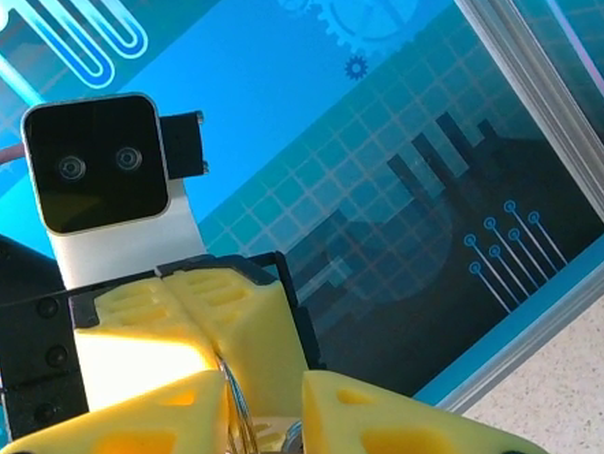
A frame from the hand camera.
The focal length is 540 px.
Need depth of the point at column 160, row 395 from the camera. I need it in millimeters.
79 mm.

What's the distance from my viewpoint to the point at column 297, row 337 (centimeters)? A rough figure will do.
13 cm.

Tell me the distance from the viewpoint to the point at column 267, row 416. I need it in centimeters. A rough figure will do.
10 cm.

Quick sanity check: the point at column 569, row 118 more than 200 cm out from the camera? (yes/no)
No.

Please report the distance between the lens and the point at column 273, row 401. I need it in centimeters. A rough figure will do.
11 cm.

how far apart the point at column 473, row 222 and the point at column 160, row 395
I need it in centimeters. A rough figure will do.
74 cm.

